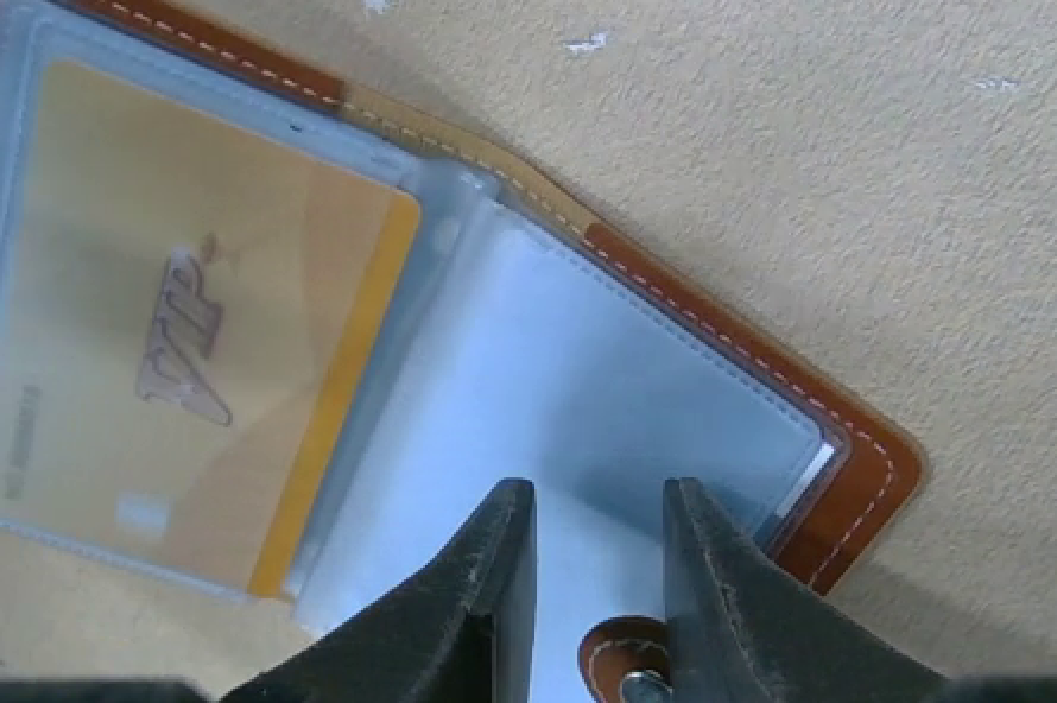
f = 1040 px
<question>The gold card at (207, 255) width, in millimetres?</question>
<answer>52mm, roughly.</answer>
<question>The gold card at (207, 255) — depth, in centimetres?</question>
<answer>15.1cm or so.</answer>
